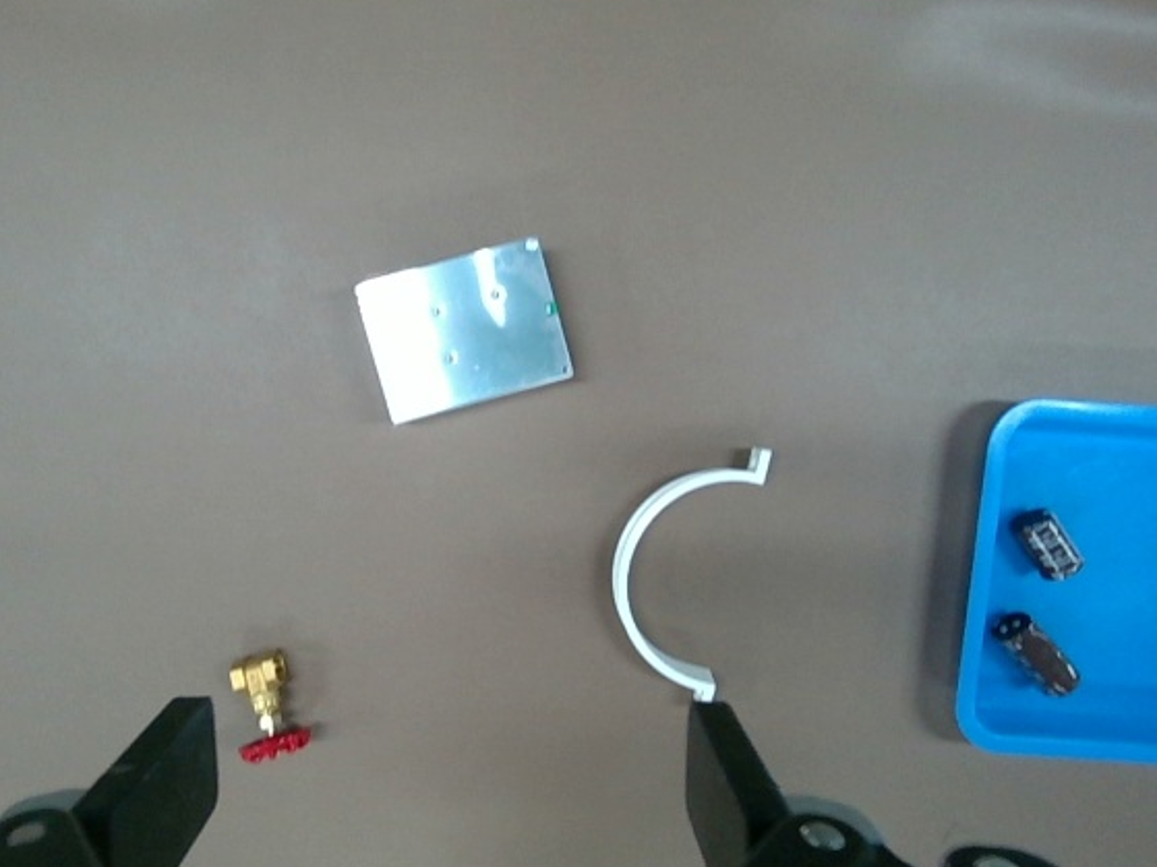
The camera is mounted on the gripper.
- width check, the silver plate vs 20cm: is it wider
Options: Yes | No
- No
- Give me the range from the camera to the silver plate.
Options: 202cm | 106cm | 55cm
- 55cm
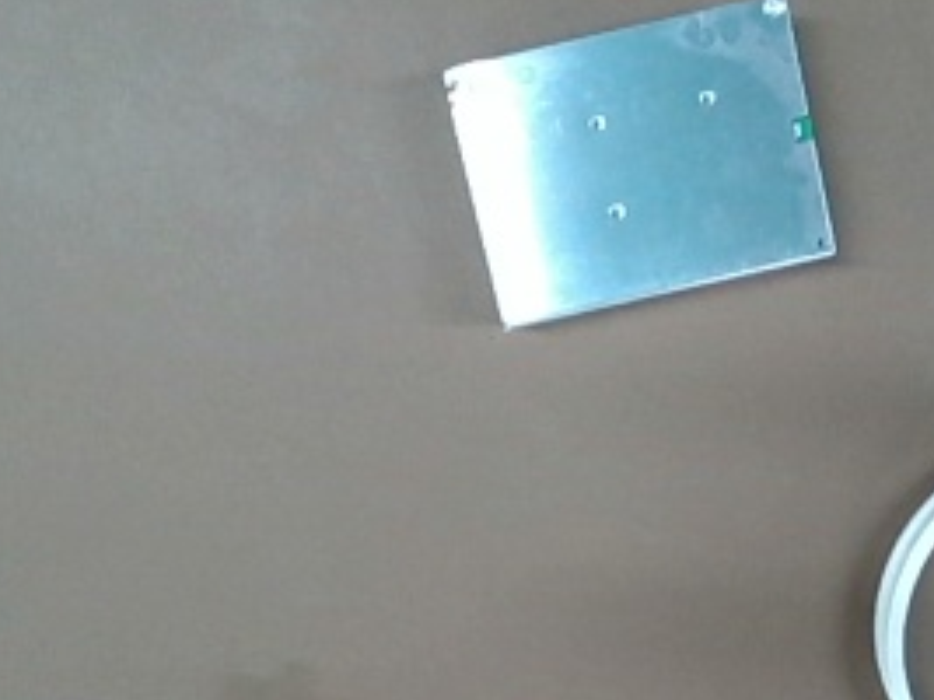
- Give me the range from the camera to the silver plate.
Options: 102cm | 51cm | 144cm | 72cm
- 51cm
